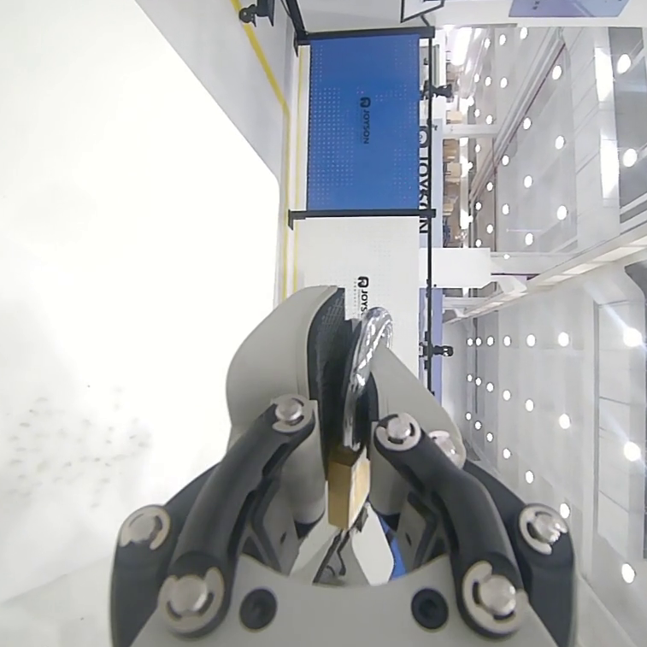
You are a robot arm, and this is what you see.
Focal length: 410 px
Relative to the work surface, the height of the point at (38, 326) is 0 centimeters.
